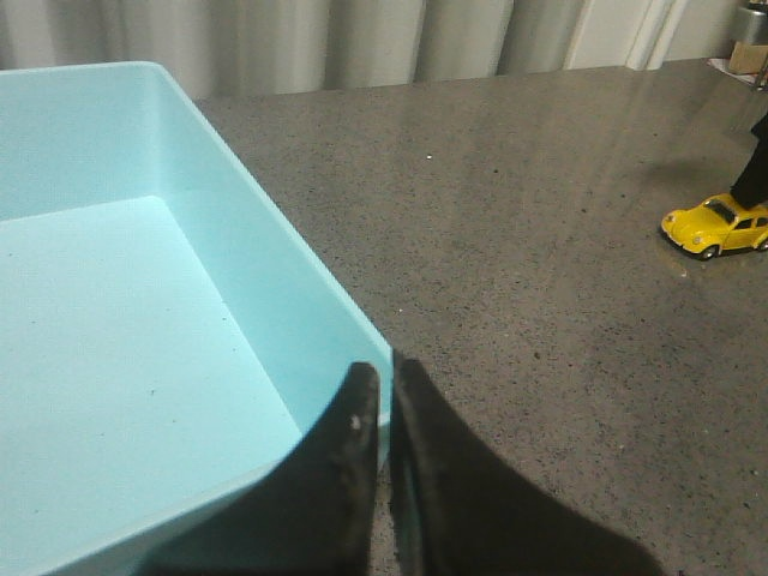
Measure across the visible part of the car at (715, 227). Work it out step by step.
Physical span ≈ 4.9 cm
Edge pixels: (710, 197), (720, 253)
Apparent span = sqrt((720 - 710)^2 + (253 - 197)^2) = 57 px
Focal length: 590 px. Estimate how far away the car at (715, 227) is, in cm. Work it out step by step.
Distance = focal length * physical span / apparent span = 590 * 4.9 / 57 = 50.7 cm
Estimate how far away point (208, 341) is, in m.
0.334
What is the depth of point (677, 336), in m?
0.415
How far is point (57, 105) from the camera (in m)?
0.358
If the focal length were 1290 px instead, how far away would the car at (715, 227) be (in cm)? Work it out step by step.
Distance = focal length * physical span / apparent span = 1290 * 4.9 / 57 = 110.9 cm
